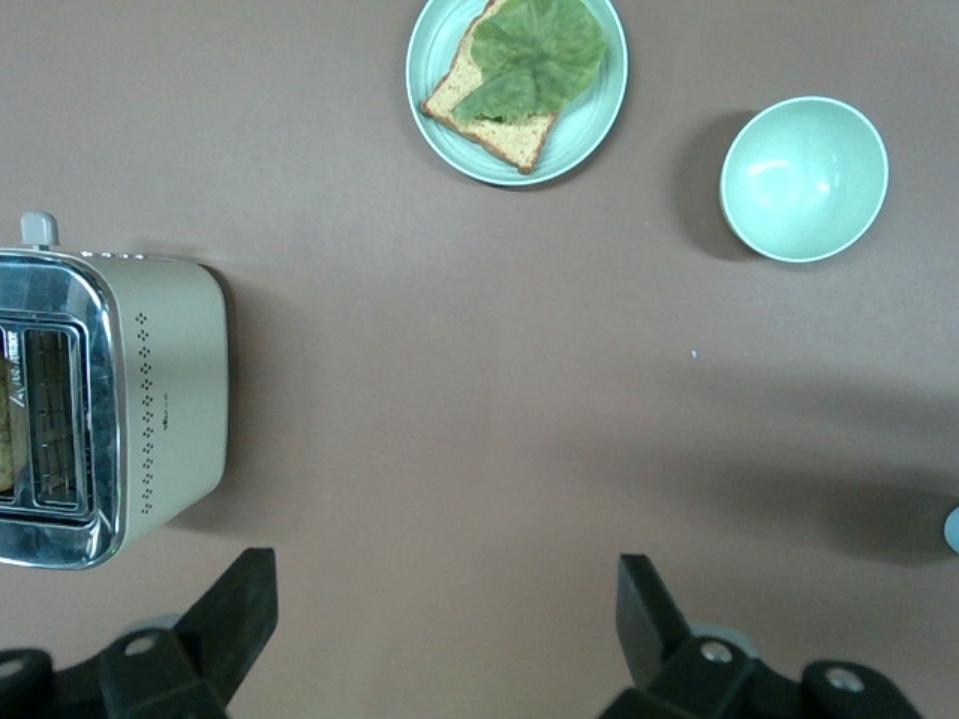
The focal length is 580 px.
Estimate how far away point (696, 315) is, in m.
0.559
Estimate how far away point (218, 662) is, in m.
0.118
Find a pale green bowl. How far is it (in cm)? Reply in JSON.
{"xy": [803, 180], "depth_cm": 52.3}
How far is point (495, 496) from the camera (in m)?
0.604
